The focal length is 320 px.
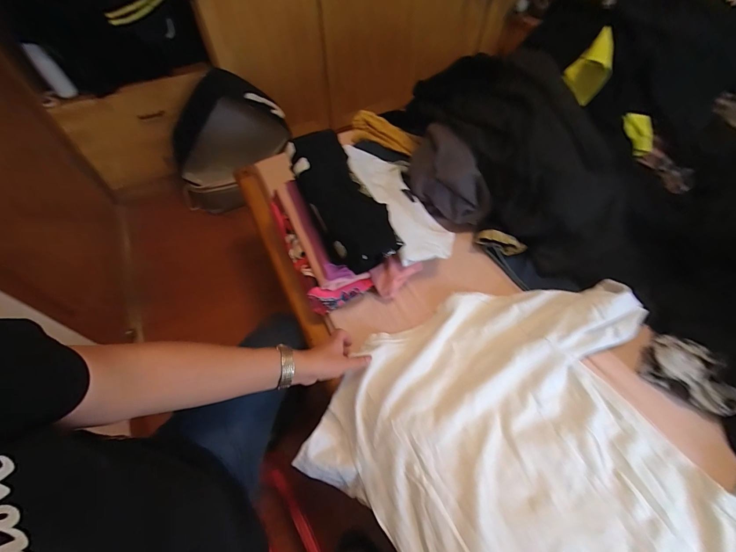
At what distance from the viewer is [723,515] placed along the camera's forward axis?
0.494 metres

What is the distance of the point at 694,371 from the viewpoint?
575 millimetres

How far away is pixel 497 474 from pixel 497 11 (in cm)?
190.7

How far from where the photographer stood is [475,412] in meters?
0.578

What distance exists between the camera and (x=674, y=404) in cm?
60.1

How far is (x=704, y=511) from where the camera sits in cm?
50.0

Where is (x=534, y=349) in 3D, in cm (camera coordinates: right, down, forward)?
(32.3, 14.3, 62.3)

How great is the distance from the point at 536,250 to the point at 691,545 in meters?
0.546

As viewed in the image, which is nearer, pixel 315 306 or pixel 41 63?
pixel 315 306

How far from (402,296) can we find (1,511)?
2.023ft

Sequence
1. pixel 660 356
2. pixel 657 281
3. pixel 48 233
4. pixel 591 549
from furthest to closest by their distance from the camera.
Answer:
pixel 48 233 → pixel 657 281 → pixel 660 356 → pixel 591 549

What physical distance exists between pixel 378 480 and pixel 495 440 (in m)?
0.214

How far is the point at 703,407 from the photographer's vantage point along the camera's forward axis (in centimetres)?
56.8

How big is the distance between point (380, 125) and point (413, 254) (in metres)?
0.498

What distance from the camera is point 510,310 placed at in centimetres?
67.7

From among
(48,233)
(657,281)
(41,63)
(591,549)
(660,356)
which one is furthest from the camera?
(41,63)

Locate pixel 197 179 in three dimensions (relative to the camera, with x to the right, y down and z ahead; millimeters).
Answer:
(-753, -423, 1418)

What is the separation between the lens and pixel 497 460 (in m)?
0.542

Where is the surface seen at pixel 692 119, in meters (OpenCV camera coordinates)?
(0.626, -0.302, 0.621)

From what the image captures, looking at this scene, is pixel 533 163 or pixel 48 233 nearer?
pixel 533 163

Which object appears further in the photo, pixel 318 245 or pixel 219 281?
pixel 219 281

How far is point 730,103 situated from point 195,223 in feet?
5.960

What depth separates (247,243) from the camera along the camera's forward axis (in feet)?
4.601
